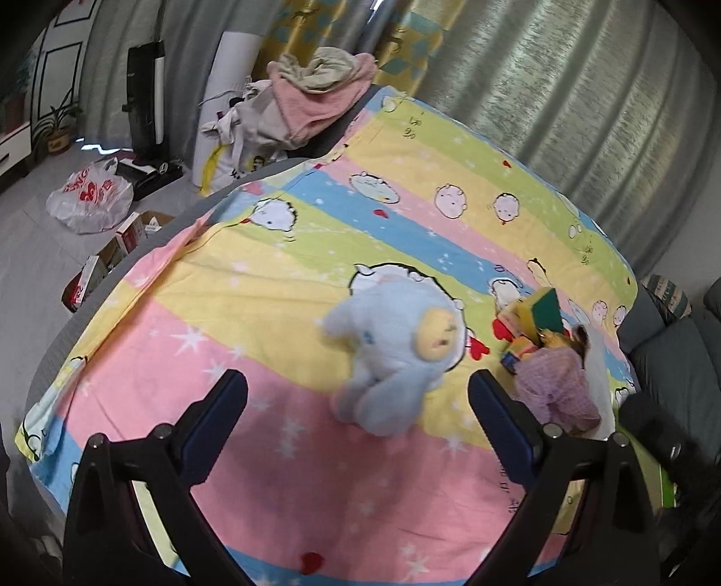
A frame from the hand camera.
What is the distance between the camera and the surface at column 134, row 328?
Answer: ~5.8 inches
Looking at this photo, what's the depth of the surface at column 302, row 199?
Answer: ~13.9 inches
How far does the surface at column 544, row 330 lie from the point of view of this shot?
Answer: ~11.3 inches
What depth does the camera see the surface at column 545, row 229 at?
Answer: ~22.2 inches
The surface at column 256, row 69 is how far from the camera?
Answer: ~28.5 inches
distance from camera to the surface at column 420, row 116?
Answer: ~20.2 inches
